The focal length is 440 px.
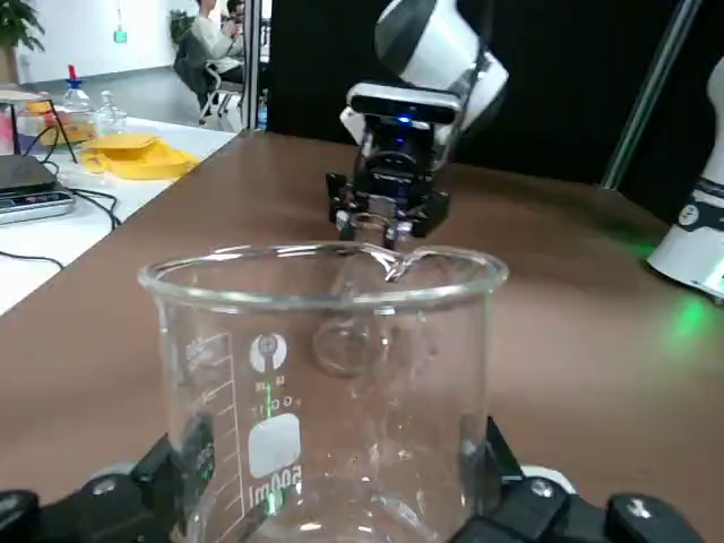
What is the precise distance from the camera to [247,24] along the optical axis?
1.200 meters

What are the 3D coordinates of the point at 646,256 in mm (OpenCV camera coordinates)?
(586, -45, 904)

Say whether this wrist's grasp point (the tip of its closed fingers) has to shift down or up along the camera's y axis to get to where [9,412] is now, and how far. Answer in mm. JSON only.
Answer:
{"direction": "down", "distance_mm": 58}

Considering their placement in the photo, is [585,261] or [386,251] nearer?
[386,251]

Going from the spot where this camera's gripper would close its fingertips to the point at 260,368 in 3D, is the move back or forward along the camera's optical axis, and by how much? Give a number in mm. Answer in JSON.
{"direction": "back", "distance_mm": 18}

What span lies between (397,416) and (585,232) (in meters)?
0.967

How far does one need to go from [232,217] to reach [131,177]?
0.887 feet

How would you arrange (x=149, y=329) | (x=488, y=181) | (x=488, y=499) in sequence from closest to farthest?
(x=488, y=499) → (x=149, y=329) → (x=488, y=181)

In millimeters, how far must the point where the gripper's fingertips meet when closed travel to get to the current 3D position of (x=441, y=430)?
36

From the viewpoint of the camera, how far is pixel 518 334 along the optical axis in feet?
1.869

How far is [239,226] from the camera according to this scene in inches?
28.56

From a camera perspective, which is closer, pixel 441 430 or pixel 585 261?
pixel 441 430

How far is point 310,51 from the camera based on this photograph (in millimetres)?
1242

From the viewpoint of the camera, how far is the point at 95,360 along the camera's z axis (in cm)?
41.6

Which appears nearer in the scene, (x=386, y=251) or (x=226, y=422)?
(x=226, y=422)

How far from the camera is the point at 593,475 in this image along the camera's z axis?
38.6 centimetres

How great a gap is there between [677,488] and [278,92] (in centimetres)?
129.0

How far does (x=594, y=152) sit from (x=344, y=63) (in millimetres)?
820

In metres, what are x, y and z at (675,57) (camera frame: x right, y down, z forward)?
(0.867, -0.614, 1.212)

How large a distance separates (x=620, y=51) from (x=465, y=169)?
0.530 m

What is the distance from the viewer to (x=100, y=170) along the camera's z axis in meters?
0.858

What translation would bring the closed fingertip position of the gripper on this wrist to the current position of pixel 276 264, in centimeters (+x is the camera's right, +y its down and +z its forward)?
(-3.3, -5.7, 5.3)

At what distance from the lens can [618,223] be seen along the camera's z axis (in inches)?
42.51

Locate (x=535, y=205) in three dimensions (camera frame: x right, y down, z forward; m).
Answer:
(0.435, -0.184, 1.110)

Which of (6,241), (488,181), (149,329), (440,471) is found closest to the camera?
(440,471)

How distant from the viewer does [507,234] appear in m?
0.887

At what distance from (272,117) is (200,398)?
133.2 centimetres
